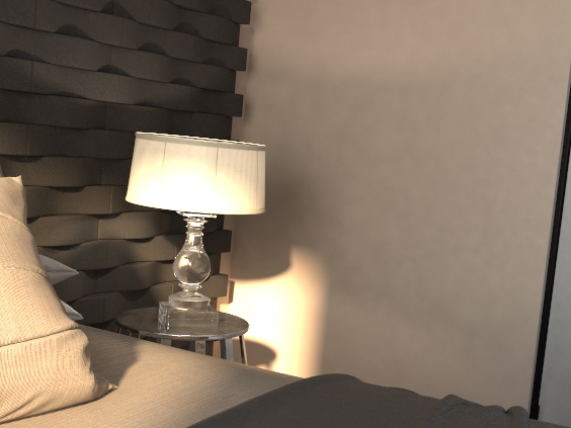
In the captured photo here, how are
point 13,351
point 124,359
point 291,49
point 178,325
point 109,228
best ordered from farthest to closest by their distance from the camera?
point 291,49, point 109,228, point 178,325, point 124,359, point 13,351

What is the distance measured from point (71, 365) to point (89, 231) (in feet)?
5.55

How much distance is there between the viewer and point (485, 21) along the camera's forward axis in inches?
140

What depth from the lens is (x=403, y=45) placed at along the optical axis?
3.74 meters

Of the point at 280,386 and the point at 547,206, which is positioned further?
the point at 547,206

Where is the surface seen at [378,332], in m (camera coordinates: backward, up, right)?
(-3.84, -0.51, 0.40)

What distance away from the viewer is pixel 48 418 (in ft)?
5.38

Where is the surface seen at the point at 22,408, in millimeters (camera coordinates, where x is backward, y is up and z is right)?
(-1600, -334, -446)

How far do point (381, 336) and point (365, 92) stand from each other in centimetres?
106

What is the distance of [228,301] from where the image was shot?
4.24 m

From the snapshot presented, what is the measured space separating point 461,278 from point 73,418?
7.47 ft

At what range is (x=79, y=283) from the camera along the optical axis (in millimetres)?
3252

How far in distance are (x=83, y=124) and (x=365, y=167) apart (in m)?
1.24

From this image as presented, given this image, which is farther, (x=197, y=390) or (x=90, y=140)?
(x=90, y=140)

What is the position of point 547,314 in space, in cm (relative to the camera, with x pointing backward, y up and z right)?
(-349, -41, 105)

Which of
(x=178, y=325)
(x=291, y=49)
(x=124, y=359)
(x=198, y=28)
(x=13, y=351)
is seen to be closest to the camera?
(x=13, y=351)

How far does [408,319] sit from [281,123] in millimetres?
1048

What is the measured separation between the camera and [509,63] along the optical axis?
3.50 m

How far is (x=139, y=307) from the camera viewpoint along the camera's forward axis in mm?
3583

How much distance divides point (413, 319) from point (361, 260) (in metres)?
0.35

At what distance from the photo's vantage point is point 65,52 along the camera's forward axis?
3048mm

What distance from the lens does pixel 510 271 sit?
11.6ft

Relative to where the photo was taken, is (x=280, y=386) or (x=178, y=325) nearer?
(x=280, y=386)
